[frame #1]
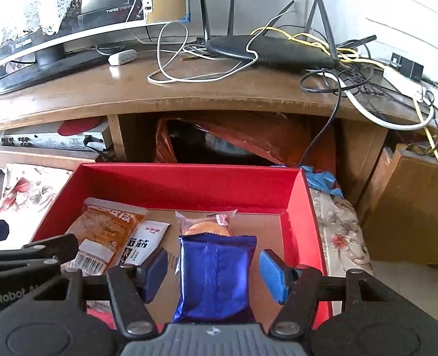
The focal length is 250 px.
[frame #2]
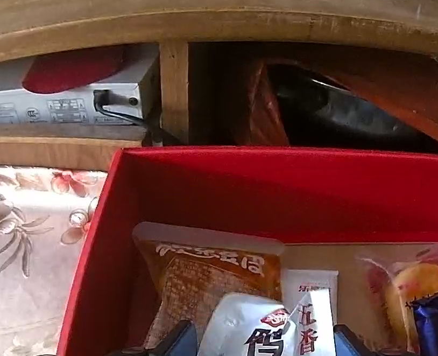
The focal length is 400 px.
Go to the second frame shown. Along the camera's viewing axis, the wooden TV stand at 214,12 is 0.217 meters out.
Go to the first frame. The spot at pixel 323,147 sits 0.466 meters from the camera.
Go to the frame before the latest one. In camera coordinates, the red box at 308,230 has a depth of 0.231 meters.
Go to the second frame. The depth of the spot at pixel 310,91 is 0.340 meters.
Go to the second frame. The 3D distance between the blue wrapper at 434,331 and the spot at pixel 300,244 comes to 0.103 meters.
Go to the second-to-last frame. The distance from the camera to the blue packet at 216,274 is 0.221 meters.
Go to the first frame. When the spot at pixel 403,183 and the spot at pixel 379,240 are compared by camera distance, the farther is the spot at pixel 379,240.
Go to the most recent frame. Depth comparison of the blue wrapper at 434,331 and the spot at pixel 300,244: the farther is the spot at pixel 300,244.
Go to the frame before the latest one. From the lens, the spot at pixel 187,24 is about 0.600 meters away.
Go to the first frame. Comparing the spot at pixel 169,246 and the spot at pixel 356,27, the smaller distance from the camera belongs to the spot at pixel 169,246.
